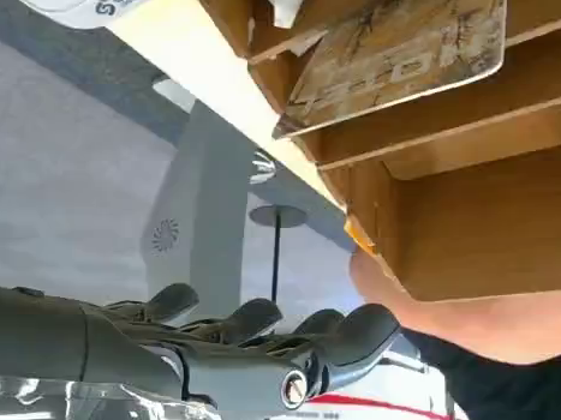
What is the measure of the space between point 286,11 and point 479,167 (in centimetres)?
13.0

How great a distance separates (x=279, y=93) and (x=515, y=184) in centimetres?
11.8

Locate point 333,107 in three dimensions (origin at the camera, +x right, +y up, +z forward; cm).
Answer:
(1.2, 2.5, 12.6)

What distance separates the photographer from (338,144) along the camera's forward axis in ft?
0.674

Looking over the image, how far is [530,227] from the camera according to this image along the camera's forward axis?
228mm

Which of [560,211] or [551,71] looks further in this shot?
[560,211]

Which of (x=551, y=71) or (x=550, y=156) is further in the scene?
(x=550, y=156)

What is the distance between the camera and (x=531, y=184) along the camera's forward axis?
0.234 metres

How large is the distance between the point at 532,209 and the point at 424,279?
2.14 inches

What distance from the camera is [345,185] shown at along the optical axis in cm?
22.7

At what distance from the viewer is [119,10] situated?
0.235 m

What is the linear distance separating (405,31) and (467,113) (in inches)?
2.22

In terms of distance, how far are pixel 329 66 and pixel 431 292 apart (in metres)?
0.134

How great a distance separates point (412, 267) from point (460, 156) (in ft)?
0.184

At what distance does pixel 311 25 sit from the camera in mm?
166

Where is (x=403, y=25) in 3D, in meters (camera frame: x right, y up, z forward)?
(0.031, 0.048, 0.137)

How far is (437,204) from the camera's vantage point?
10.05 inches

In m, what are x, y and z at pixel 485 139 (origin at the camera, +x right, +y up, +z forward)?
(0.090, 0.031, 0.237)

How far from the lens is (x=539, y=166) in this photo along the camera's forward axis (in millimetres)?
235

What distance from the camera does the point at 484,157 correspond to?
247 mm
